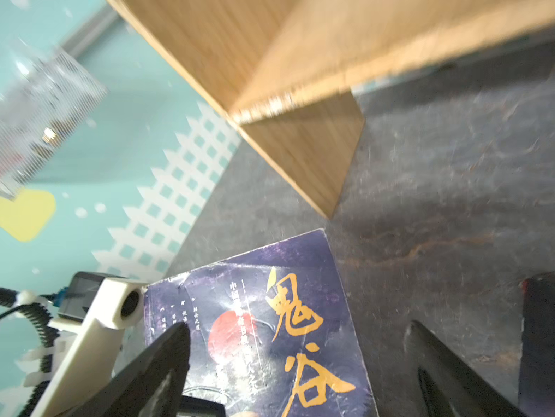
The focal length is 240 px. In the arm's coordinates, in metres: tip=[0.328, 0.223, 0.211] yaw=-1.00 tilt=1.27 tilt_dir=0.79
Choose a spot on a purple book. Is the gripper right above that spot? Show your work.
Purple book: pixel (261, 305)
Going straight down, the gripper lands at: (422, 388)
Error right in the picture ~ -0.054 m
Error up in the picture ~ 0.035 m
Picture right, in the arm's axes = (cos(yaw), sin(yaw)) = (cos(-1.00), sin(-1.00)) = (0.540, -0.841)
Picture up, in the arm's axes = (-sin(yaw), cos(yaw)) = (0.841, 0.540)
Move = error right * picture right + error up * picture up = -0.054 * (0.540, -0.841) + 0.035 * (0.841, 0.540) = (0.000, 0.064) m
Goal = tip + move = (0.328, 0.223) + (0.000, 0.064) = (0.328, 0.287) m
Distance to move = sqrt(0.000**2 + 0.064**2) = 0.064 m
Lined up (within 0.02 m)? 0.064 >= 0.02, so no
